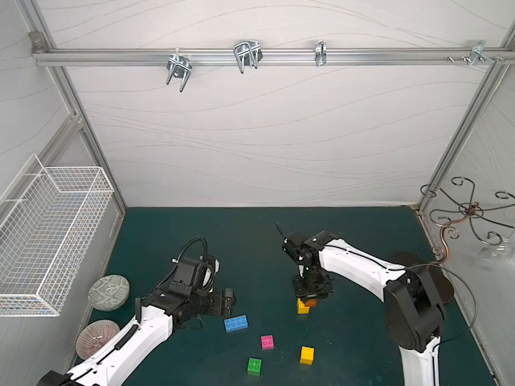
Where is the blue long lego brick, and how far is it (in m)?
(232, 324), 0.916 m
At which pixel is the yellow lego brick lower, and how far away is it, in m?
(307, 354), 0.835 m
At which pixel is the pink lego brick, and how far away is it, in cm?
(267, 340), 88.1 cm
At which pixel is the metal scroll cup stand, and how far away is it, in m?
(452, 218), 0.816 m
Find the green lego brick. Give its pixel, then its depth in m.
(254, 365), 0.818 m
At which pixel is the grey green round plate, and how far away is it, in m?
(107, 293), 0.977 m
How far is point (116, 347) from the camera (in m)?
0.479
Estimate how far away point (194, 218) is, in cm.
120.8
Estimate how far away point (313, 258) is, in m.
0.707
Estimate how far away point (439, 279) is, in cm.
101.7
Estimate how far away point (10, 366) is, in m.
0.702
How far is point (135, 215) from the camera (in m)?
1.226
